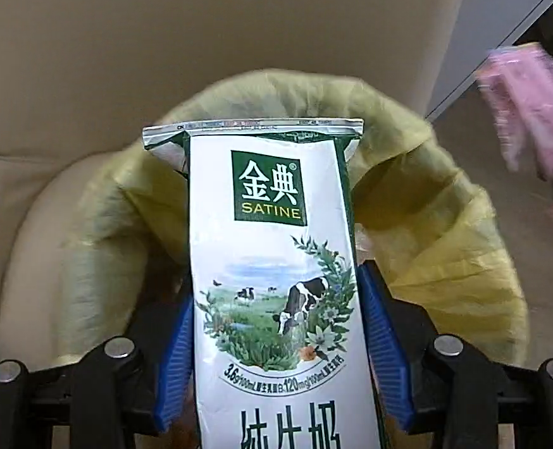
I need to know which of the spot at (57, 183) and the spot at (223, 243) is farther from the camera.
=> spot at (57, 183)
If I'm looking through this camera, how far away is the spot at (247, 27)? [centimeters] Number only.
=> 26.8
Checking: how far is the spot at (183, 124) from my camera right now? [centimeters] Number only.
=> 13.3
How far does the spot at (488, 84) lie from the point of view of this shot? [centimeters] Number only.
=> 13.9
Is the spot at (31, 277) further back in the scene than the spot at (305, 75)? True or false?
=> True
